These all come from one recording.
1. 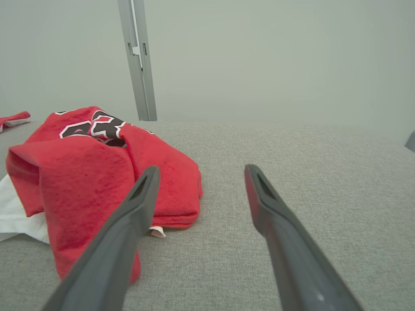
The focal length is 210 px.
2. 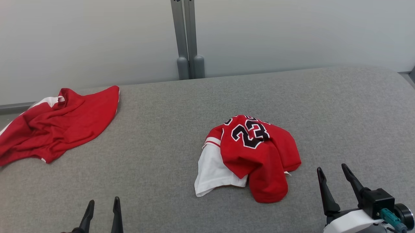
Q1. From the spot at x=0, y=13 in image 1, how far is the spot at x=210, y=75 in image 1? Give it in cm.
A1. 72.1 cm

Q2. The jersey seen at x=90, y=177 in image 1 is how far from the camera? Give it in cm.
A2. 16.8 cm

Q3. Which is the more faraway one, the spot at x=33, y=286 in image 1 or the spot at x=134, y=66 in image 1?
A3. The spot at x=134, y=66 in image 1

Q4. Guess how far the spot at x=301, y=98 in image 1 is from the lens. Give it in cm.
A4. 73.7 cm

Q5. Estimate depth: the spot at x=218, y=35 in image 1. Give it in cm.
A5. 64.4 cm

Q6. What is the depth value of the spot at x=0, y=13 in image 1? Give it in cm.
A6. 61.6 cm

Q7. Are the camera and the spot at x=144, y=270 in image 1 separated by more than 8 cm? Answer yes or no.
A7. Yes

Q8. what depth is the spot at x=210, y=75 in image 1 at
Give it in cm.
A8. 70.8 cm

